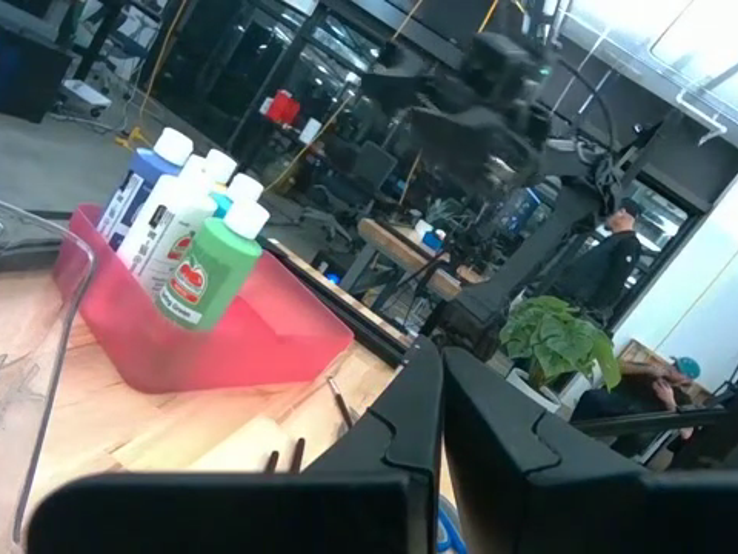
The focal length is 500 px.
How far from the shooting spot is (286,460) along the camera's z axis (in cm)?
42.1

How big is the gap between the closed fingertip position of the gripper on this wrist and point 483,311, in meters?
0.635

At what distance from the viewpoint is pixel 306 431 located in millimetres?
477

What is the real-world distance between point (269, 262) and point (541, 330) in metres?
0.425

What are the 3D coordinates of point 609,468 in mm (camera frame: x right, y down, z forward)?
(28, 22, 55)

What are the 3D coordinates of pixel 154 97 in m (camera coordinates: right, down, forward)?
(-1.935, -1.622, 4.635)

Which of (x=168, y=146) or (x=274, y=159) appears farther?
(x=274, y=159)

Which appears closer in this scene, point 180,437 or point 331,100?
point 180,437

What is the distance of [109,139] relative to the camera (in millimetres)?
4228

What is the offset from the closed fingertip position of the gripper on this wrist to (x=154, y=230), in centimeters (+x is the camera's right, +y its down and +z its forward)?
(-18.6, -5.7, 29.5)

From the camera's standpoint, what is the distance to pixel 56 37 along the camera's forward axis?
3458 millimetres

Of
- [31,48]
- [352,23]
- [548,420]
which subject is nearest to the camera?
[548,420]

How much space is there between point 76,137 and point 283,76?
5.521ft

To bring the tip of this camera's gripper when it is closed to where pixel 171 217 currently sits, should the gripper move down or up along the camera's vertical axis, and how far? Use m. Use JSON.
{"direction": "up", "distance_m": 0.066}

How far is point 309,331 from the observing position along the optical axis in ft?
1.969

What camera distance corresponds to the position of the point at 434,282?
2073mm

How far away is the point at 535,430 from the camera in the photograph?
6.6 cm

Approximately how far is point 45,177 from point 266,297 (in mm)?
2935

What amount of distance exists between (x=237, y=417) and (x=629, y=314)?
456.9 centimetres

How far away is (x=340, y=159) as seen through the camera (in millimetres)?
4317

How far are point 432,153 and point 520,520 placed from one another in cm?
36.2

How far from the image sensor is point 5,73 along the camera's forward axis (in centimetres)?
319.1

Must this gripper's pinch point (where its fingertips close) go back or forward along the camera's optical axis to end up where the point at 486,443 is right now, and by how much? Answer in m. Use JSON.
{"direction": "back", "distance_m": 0.037}

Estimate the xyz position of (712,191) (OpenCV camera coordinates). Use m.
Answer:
(2.989, -0.743, 4.114)

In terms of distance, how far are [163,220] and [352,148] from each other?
13.203 ft

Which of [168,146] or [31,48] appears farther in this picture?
[31,48]

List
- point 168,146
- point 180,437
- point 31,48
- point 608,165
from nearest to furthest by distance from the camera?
1. point 180,437
2. point 168,146
3. point 608,165
4. point 31,48
